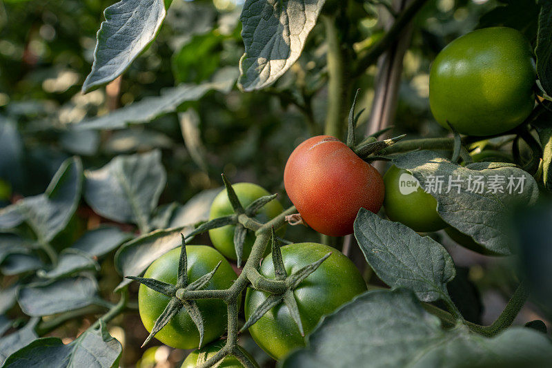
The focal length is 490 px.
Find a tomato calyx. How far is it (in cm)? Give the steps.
Location: (174, 295)
Edge pixels: (143, 346), (183, 235)
Span in pixels = sqrt((183 - 143)**2 + (346 - 235)**2) = 118 px
Physical span ~ 6.4 cm
Depth = focal length * physical span / span in pixels = 490 * 6.4 / 118 = 26.6 cm
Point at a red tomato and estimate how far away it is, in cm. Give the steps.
Location: (331, 185)
Edge pixels: (293, 150), (375, 212)
Span in pixels = sqrt((375 - 293)**2 + (212 - 150)**2) = 103 px
Physical span ~ 5.9 cm
Depth = focal length * physical span / span in pixels = 490 * 5.9 / 103 = 28.1 cm
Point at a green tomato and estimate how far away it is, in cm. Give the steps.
Location: (307, 295)
Edge pixels: (257, 342), (344, 255)
Span in pixels = sqrt((344 - 257)**2 + (342 - 255)**2) = 123 px
Physical span ~ 6.5 cm
Depth = focal length * physical span / span in pixels = 490 * 6.5 / 123 = 25.9 cm
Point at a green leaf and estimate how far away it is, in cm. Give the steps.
Location: (159, 103)
Edge pixels: (72, 128), (237, 75)
Span in pixels = sqrt((237 - 72)**2 + (128 - 75)**2) = 173 px
Physical span ~ 15.0 cm
Depth = focal length * physical span / span in pixels = 490 * 15.0 / 173 = 42.5 cm
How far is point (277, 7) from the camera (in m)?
0.282
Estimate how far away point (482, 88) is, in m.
0.285
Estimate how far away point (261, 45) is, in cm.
27.0
